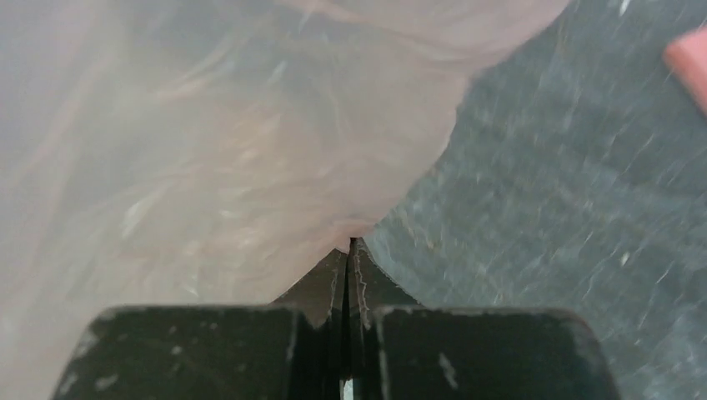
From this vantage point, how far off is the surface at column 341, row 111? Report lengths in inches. 9.9 inches.
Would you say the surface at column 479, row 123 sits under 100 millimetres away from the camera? No
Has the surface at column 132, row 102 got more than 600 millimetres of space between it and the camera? No
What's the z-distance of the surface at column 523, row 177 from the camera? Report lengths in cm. Somewhere near 22.2 centimetres.
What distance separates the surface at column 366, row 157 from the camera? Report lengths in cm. 24.4 centimetres from the camera.
